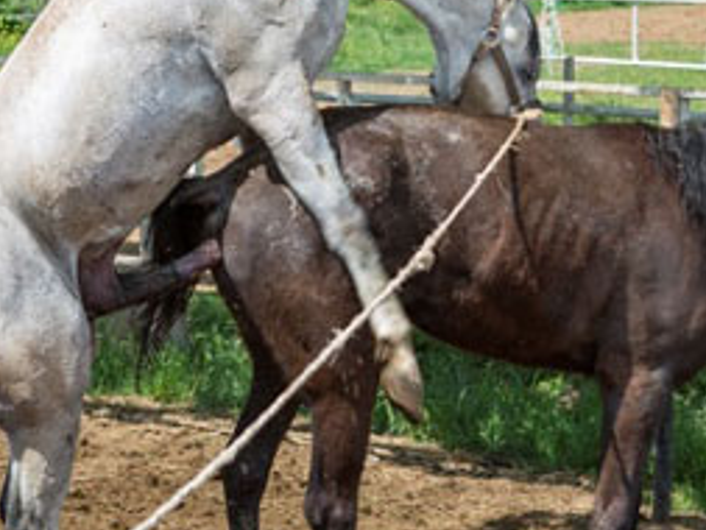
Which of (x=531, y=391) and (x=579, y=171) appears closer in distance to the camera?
(x=579, y=171)

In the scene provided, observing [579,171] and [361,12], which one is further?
[361,12]

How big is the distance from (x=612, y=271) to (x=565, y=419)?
288cm

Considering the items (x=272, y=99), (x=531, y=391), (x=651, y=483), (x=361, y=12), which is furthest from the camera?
(x=361, y=12)

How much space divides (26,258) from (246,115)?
76 centimetres

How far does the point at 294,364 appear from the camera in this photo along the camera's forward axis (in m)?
5.42

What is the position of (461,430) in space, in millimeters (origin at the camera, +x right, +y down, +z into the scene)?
(507, 773, 8375)

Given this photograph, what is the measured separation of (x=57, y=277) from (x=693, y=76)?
53.9 feet

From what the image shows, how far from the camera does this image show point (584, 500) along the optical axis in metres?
7.54

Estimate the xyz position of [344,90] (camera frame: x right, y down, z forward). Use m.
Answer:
(-0.05, -0.94, 9.73)

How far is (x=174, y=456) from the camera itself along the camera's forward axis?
26.3ft

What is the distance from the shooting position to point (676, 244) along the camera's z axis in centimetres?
557

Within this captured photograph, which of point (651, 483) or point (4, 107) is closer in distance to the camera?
point (4, 107)

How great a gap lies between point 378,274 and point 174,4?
97 cm

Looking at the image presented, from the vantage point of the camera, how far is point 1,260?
516 cm

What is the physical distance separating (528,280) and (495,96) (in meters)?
0.62

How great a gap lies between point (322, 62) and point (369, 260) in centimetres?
60

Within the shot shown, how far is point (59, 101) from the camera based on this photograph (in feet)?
17.0

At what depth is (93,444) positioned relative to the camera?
820cm

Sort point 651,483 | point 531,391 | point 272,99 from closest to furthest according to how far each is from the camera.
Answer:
point 272,99 → point 651,483 → point 531,391

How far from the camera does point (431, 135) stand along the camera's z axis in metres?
5.52

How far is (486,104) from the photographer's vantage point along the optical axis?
226 inches

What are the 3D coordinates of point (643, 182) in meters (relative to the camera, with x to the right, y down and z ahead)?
(0.91, -0.26, 5.63)
